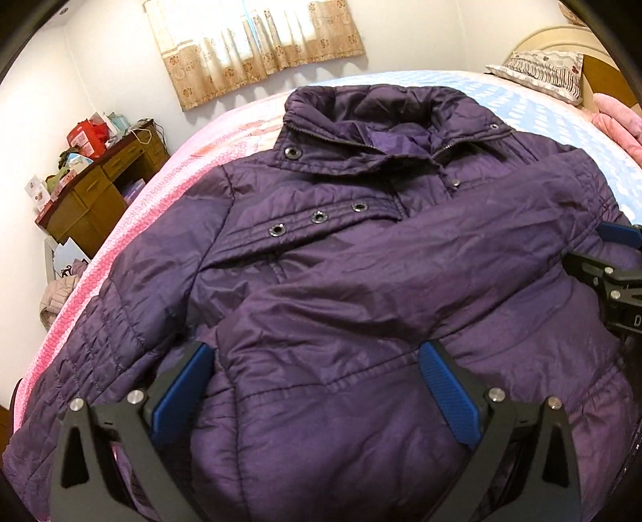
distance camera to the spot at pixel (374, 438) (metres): 0.076
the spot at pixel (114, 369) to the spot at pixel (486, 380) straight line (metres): 0.205
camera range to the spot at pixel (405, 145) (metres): 0.206
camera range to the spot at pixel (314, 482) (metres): 0.064
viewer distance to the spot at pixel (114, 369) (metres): 0.110
